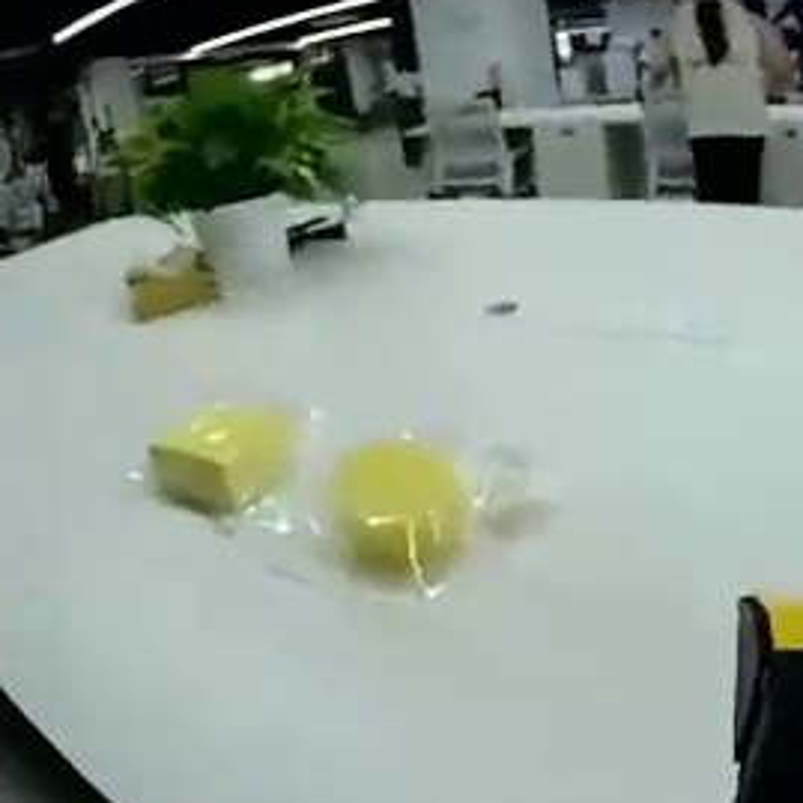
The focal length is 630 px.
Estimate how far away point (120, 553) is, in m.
0.389
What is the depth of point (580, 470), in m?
0.398
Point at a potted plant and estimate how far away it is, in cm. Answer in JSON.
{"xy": [216, 156], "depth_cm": 85.5}
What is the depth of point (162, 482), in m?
0.463
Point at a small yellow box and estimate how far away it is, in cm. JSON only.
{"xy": [216, 464], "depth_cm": 41.0}
